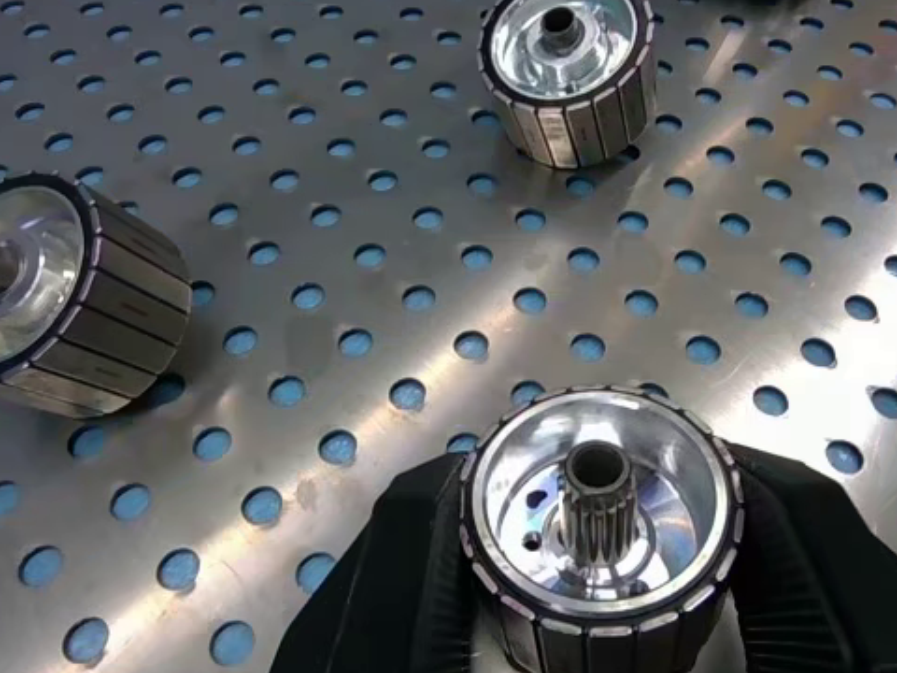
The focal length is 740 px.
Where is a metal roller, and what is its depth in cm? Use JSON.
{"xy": [58, 298], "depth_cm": 11.6}
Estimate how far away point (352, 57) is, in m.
0.180
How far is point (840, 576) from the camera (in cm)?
7.5
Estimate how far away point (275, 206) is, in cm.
15.3
